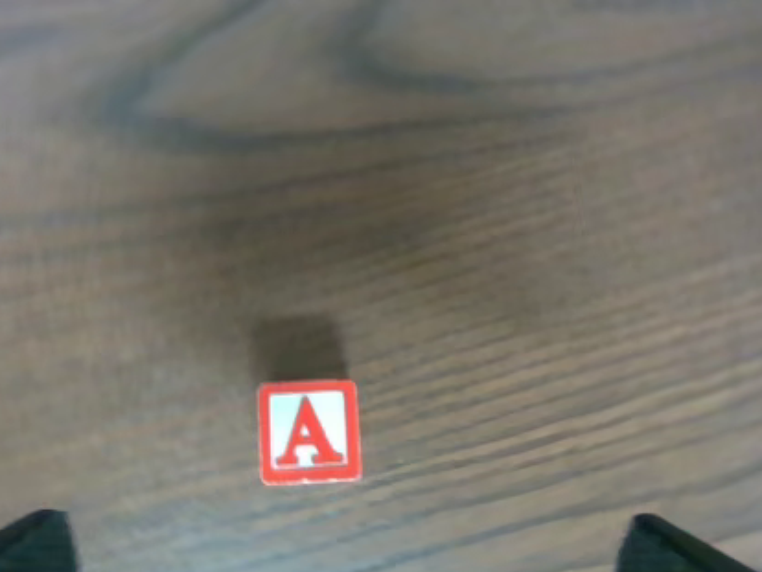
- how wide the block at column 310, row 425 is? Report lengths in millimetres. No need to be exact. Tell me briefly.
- 30 millimetres
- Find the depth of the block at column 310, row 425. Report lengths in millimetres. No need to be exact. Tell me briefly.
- Looks like 180 millimetres.
